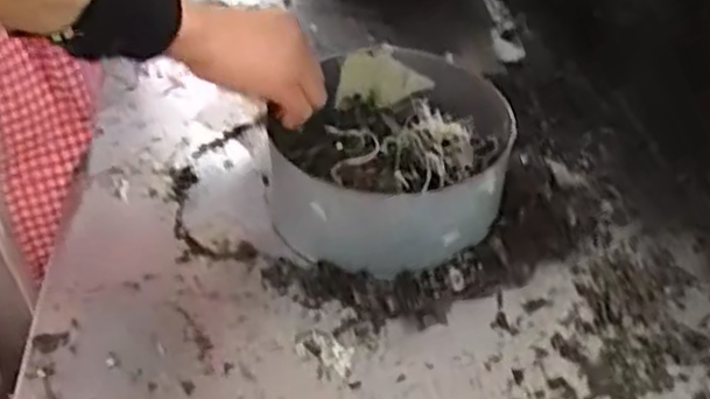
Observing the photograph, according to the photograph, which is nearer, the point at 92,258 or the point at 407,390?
the point at 407,390

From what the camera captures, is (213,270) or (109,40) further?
(213,270)

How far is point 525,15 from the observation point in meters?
0.92

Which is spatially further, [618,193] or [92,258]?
[618,193]

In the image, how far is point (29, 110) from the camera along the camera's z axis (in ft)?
2.19

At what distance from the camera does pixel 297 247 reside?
63.4 cm

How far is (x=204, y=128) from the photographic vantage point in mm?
772

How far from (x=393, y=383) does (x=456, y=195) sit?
0.462 feet

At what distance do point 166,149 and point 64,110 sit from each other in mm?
91

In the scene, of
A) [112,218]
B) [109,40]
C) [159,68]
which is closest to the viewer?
[109,40]

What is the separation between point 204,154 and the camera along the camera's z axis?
2.397 ft

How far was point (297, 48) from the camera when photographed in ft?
1.96

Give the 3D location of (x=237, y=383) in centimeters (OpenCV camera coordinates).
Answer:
(-7.8, 12.2, 55.5)

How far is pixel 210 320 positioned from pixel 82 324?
0.09 metres

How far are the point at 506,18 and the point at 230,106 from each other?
33.8 cm

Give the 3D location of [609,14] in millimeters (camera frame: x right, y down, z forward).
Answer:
(248, -180, 817)

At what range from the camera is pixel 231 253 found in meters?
0.65

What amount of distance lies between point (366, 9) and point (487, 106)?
27.0 centimetres

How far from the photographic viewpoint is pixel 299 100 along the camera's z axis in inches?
24.22

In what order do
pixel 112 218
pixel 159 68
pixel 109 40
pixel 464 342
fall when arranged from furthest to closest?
pixel 159 68 → pixel 112 218 → pixel 464 342 → pixel 109 40

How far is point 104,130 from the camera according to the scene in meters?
0.76

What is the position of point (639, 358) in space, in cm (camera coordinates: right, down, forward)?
(19.6, 11.0, 57.4)

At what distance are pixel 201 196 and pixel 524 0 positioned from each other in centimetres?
44.9
